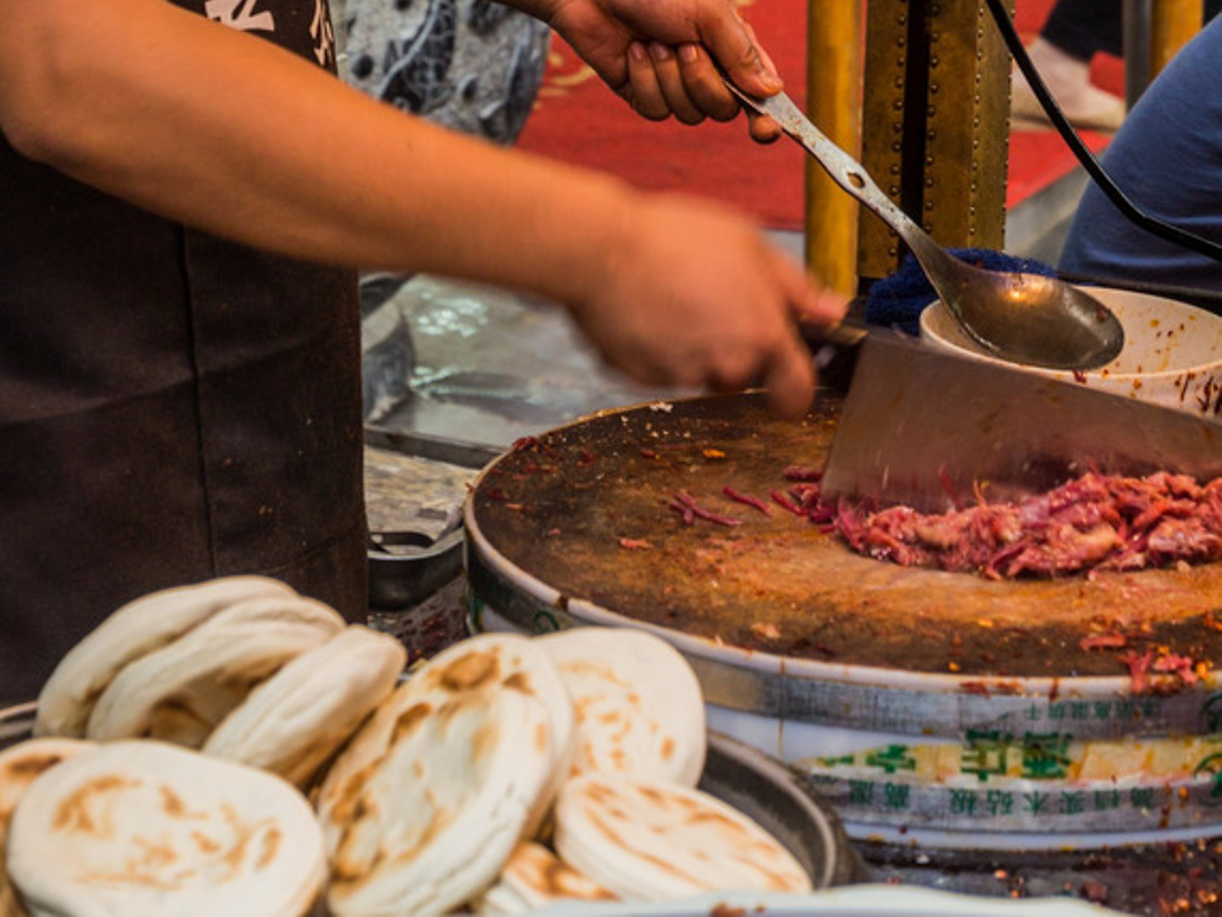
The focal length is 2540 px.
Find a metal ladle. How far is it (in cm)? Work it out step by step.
Pixel: (964, 285)
Edges: (721, 71), (1097, 366)
Span in the image = sqrt((1097 - 721)^2 + (366 - 71)^2) = 478 px
Real span: about 26.5 cm
Distance from the camera = focal length * real span / span in the image = 2540 * 26.5 / 478 = 140.8 cm
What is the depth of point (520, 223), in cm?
107.9
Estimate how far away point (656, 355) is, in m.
1.107
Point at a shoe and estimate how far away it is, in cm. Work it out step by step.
Pixel: (1062, 92)
Edges: (1013, 78), (1122, 114)
Span in the image = sqrt((1122 - 1013)^2 + (114 - 78)^2) = 115 px
Real span: about 17.1 cm
Distance from the camera = focal length * real span / span in the image = 2540 * 17.1 / 115 = 377.7 cm
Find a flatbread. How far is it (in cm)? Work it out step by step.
Pixel: (135, 644)
Edges: (37, 708), (263, 576)
Span in the image = sqrt((263 - 37)^2 + (708 - 576)^2) = 262 px
Real span: about 10.2 cm
Distance from the camera = focal length * real span / span in the image = 2540 * 10.2 / 262 = 98.9 cm
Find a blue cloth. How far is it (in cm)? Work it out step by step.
Pixel: (919, 289)
Edges: (864, 311), (1045, 263)
Span in the image = sqrt((1045 - 864)^2 + (311 - 263)^2) = 187 px
Real span: about 10.9 cm
Distance from the camera = focal length * real span / span in the image = 2540 * 10.9 / 187 = 148.1 cm
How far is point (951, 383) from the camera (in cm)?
124.3
